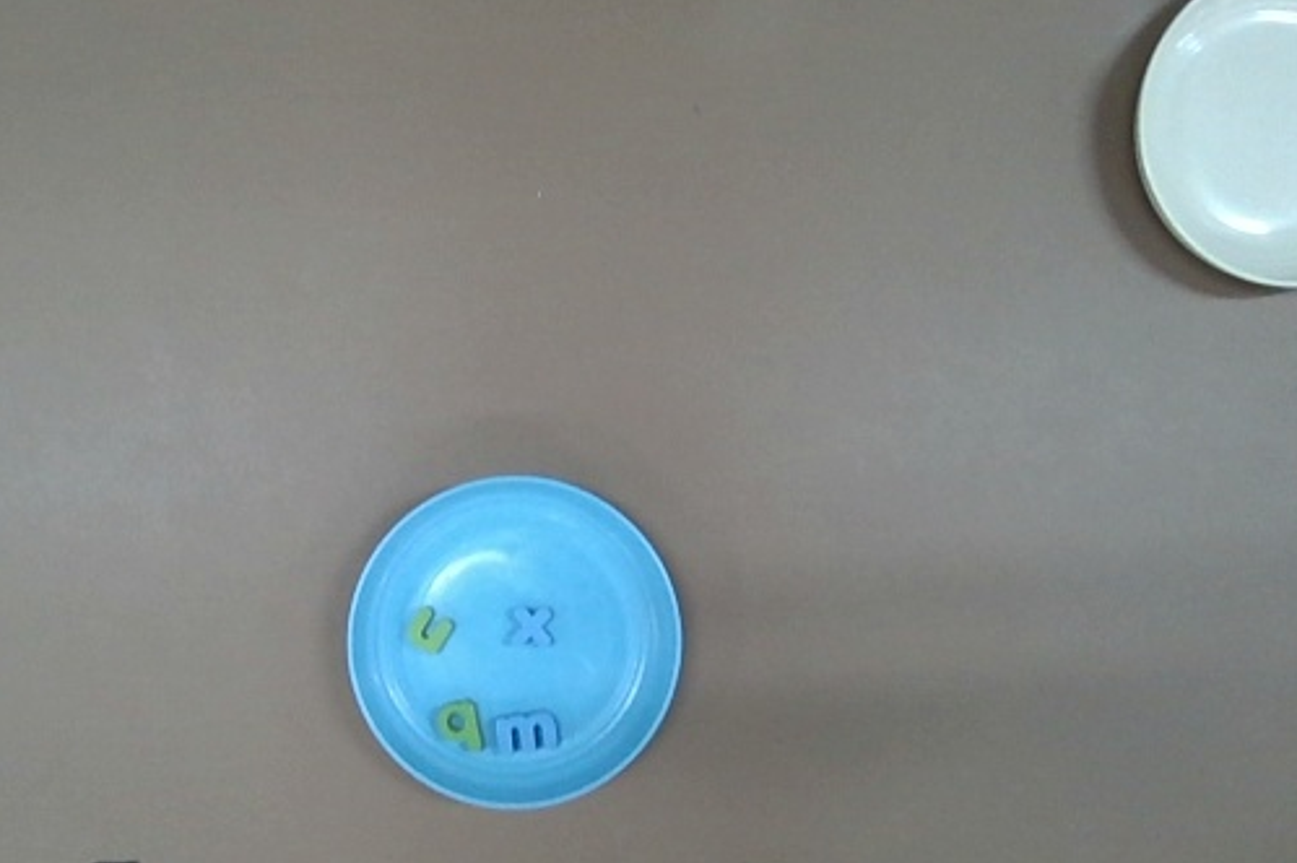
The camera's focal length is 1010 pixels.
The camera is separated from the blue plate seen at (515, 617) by 62.3 cm.
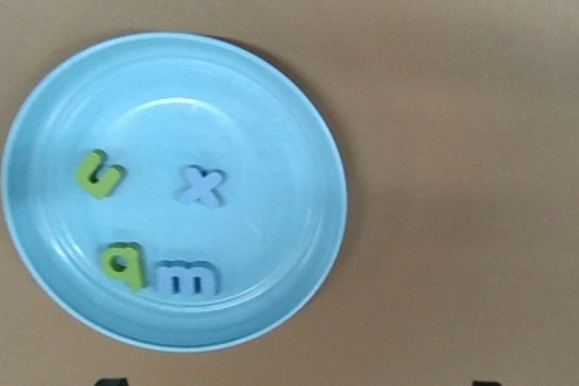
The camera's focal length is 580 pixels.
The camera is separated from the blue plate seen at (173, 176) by 36.0 cm.
